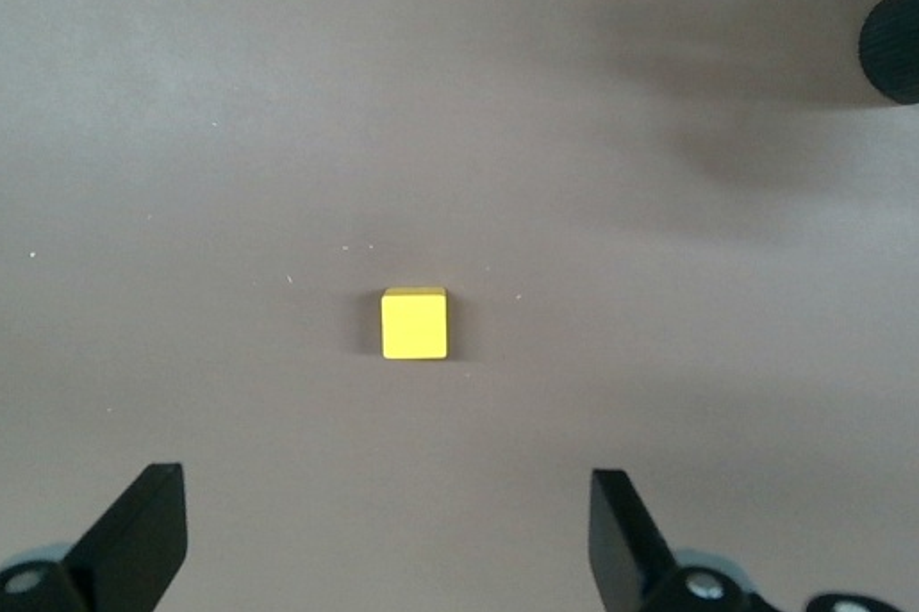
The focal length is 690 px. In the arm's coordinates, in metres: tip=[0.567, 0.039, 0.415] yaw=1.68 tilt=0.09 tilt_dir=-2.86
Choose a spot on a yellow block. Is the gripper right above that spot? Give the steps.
Yellow block: pixel (413, 313)
Going straight down, the gripper lands at: (429, 298)
Error right in the image ≈ -0.012 m
Error up in the image ≈ -0.011 m
Image right, in the arm's axes = (cos(yaw), sin(yaw)) = (cos(1.68), sin(1.68)) = (-0.109, 0.994)
Image up, in the arm's axes = (-sin(yaw), cos(yaw)) = (-0.994, -0.109)
Move = error right × image right + error up × image up = -0.012 × (-0.109, 0.994) + (-0.011) × (-0.994, -0.109) = (0.012, -0.011) m
New position = tip + move = (0.567, 0.039) + (0.012, -0.011) = (0.579, 0.028) m
Length of the move = √(0.012² + (-0.011)²) = 0.016 m
Lined up (within 0.02 m)? 0.016 < 0.02, so yes
